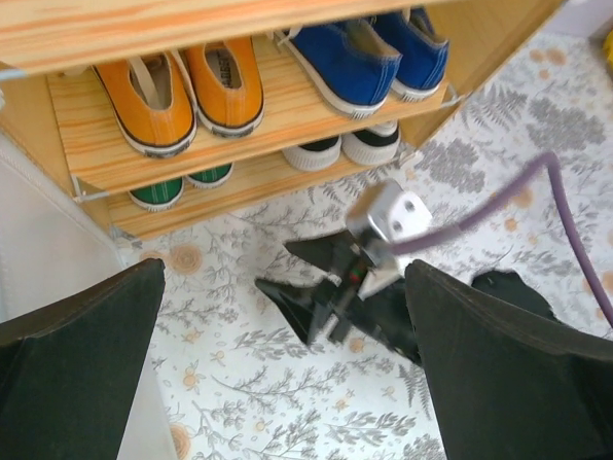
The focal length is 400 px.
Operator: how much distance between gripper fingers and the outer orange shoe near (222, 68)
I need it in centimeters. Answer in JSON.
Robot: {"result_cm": 25.1}
